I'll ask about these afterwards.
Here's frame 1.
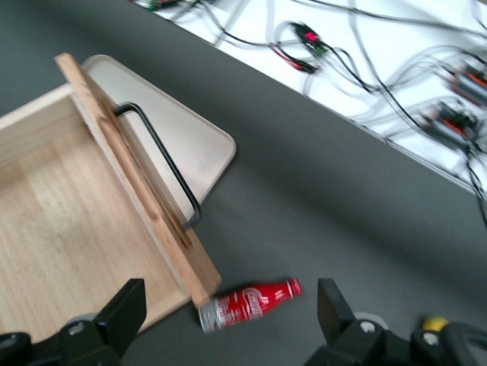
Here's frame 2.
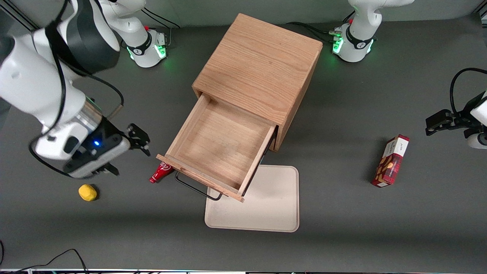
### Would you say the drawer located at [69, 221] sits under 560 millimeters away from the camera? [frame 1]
yep

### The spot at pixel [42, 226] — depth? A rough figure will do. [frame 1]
about 332 millimeters

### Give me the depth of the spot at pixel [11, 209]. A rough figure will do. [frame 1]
about 335 millimeters

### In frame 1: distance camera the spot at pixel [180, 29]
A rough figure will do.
about 659 millimeters

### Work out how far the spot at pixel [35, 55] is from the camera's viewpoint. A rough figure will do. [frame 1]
about 650 millimeters

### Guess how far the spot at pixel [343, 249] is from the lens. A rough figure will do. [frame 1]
about 586 millimeters

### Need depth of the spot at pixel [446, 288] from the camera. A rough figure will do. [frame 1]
about 574 millimeters

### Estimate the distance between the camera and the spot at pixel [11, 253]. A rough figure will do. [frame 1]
about 327 millimeters

